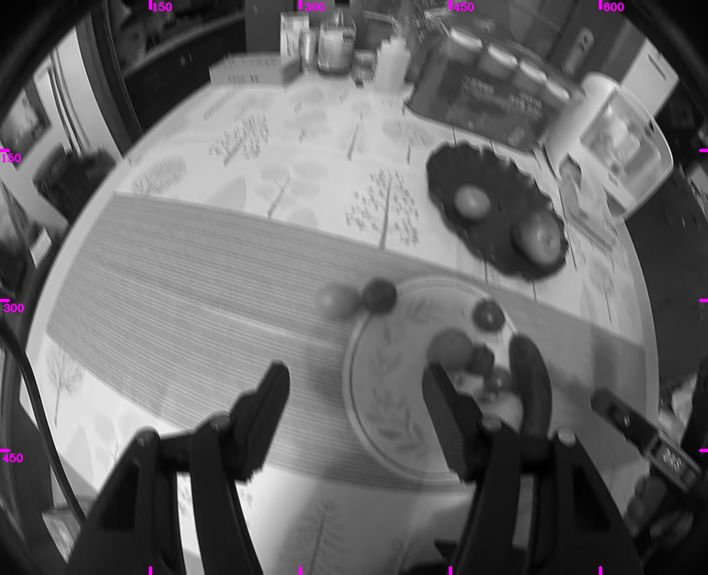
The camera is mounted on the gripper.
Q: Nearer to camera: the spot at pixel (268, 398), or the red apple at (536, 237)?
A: spot at pixel (268, 398)
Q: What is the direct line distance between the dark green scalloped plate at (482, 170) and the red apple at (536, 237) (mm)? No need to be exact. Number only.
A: 169
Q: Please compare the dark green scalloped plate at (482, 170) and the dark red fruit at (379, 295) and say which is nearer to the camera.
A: dark red fruit
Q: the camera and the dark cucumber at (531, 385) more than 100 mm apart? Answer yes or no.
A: Yes
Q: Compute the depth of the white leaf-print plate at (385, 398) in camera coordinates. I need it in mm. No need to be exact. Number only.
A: 228
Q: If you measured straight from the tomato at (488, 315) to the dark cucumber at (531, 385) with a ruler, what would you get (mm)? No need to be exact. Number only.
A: 83
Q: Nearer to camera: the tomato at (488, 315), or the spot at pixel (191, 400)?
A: spot at pixel (191, 400)
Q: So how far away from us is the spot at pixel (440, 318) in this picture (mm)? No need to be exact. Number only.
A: 264
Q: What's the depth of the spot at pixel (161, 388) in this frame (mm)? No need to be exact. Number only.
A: 199
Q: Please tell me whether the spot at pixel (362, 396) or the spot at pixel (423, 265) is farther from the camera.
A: spot at pixel (423, 265)
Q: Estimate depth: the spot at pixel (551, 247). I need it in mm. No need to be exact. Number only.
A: 258
